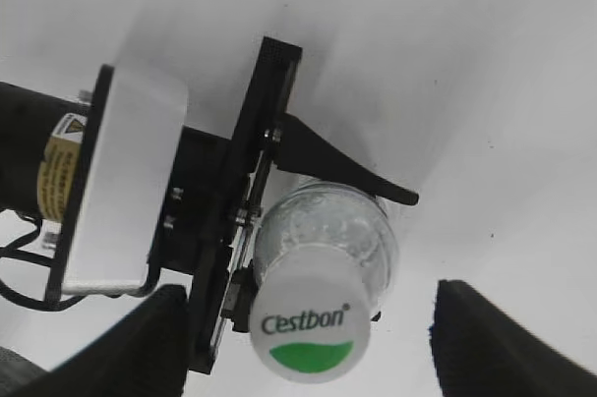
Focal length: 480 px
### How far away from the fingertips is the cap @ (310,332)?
0.3 centimeters

